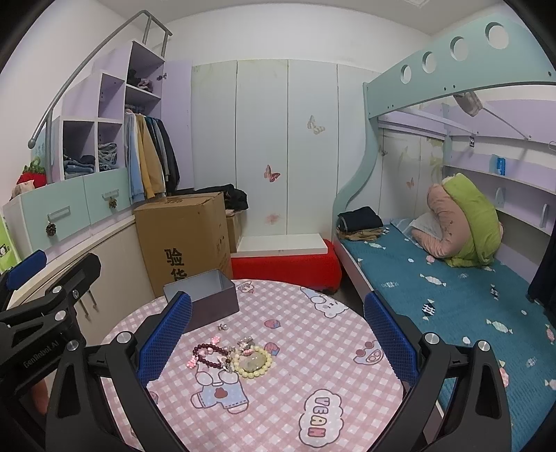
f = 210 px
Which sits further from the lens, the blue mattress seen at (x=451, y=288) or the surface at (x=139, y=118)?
surface at (x=139, y=118)
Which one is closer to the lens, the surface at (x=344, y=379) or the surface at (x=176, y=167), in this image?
surface at (x=344, y=379)
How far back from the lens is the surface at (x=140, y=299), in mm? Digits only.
992
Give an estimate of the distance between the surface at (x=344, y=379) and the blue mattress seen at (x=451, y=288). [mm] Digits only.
1001
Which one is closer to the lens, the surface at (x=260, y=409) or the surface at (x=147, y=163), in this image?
surface at (x=260, y=409)
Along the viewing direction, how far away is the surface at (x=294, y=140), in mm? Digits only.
1544
